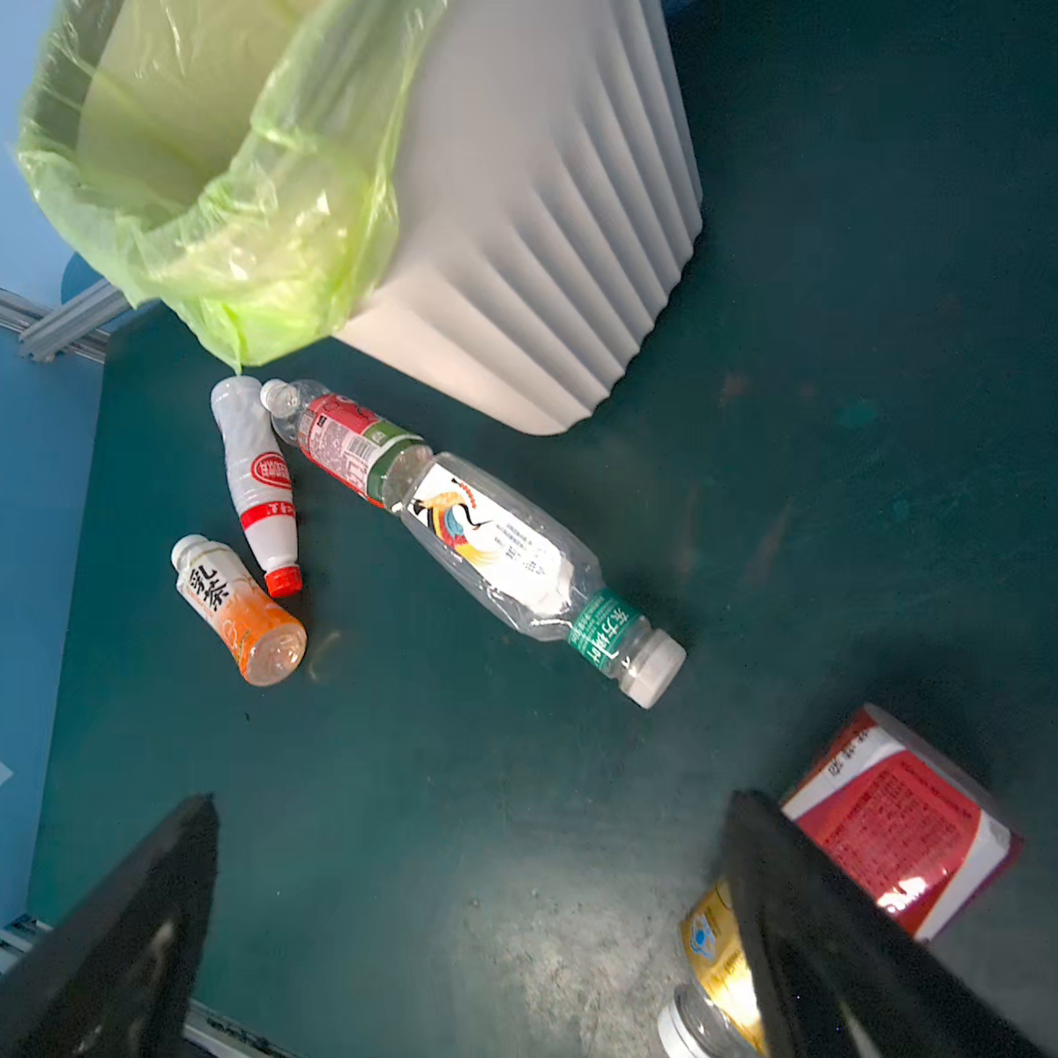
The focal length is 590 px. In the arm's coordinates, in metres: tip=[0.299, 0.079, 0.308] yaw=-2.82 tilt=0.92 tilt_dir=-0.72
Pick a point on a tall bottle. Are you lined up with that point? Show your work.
Tall bottle: pixel (504, 548)
Where the gripper would land if it went straight down: (747, 714)
Offset right in the picture ≈ -0.122 m
Offset up in the picture ≈ 0.092 m
Picture right, in the arm's axes = (cos(yaw), sin(yaw)) = (cos(-2.82), sin(-2.82)) = (-0.949, -0.316)
Picture up, in the arm's axes = (-sin(yaw), cos(yaw)) = (0.316, -0.949)
Move = offset right × picture right + offset up × picture up = -0.122 × (-0.949, -0.316) + 0.092 × (0.316, -0.949) = (0.145, -0.049) m
Goal = tip + move = (0.299, 0.079) + (0.145, -0.049) = (0.444, 0.030) m
Distance to move = √(0.145² + (-0.049)²) = 0.153 m
Lined up (within 0.02 m)? 0.153 ≥ 0.02, so no
